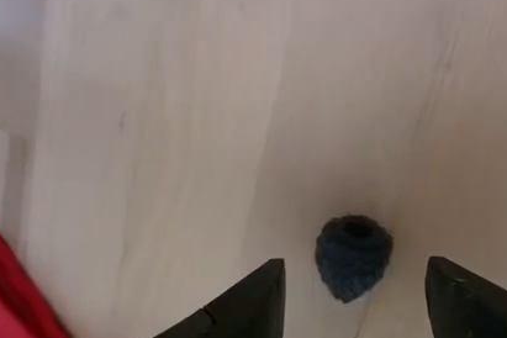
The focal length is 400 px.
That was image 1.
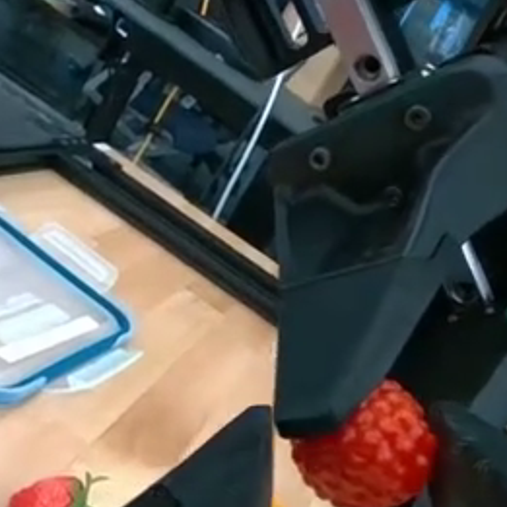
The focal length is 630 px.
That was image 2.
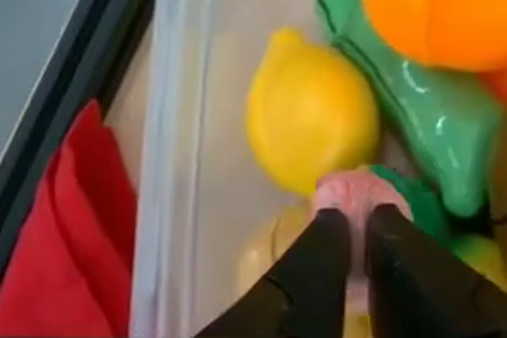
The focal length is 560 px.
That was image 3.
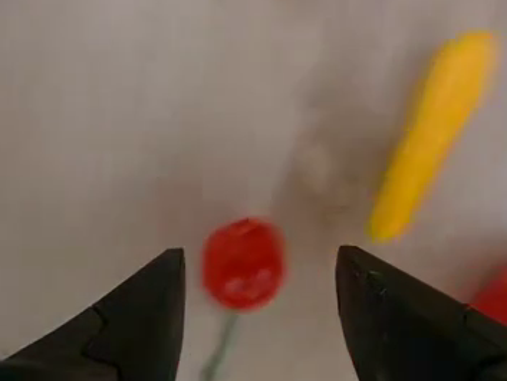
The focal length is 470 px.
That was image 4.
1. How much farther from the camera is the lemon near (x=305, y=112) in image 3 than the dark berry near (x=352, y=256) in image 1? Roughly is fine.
5 centimetres.
